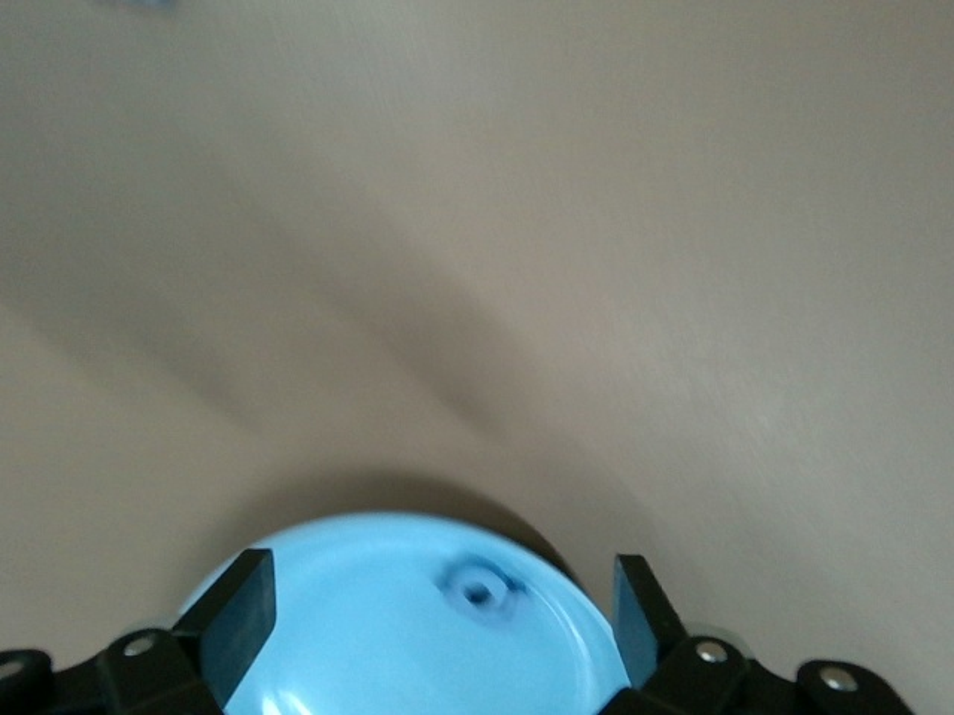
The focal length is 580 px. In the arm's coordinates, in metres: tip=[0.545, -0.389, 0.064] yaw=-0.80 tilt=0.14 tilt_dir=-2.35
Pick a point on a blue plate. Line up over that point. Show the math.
Blue plate: at (412, 614)
Spot straight below the gripper: (454, 482)
Gap right in the picture ≈ -0.020 m
Gap up in the picture ≈ -0.058 m
Picture right, in the arm's axes = (cos(yaw), sin(yaw)) = (cos(-0.80), sin(-0.80)) = (0.697, -0.717)
Picture up, in the arm's axes = (-sin(yaw), cos(yaw)) = (0.717, 0.697)
Move = gap right × picture right + gap up × picture up = -0.020 × (0.697, -0.717) + (-0.058) × (0.717, 0.697) = (-0.056, -0.026) m
Target = tip + move = (0.545, -0.389) + (-0.056, -0.026) = (0.489, -0.415) m
Length of the move = √((-0.056)² + (-0.026)²) = 0.062 m
Lined up already (within 0.02 m)? 0.062 ≥ 0.02, so no
